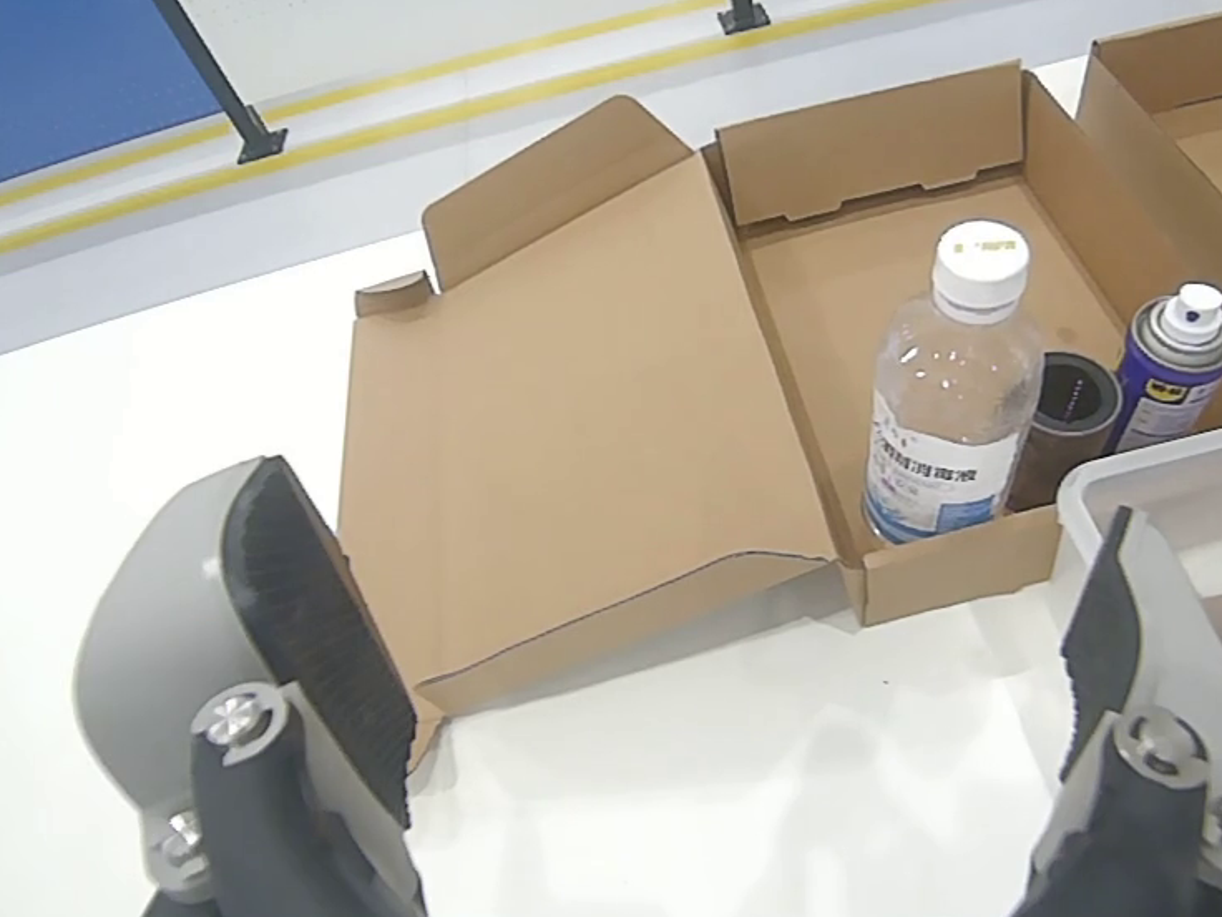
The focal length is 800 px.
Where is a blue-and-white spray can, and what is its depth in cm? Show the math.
Position in the image: (1178, 353)
Opposite edges: (1124, 348), (1211, 396)
Apparent size = √((1211 - 1124)² + (396 - 348)²) = 99 px
True size ≈ 4.2 cm
Depth = focal length × true size / apparent size = 800 × 4.2 / 99 = 33.9 cm
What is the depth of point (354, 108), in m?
2.346
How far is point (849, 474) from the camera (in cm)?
43.5
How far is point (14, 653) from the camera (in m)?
0.454
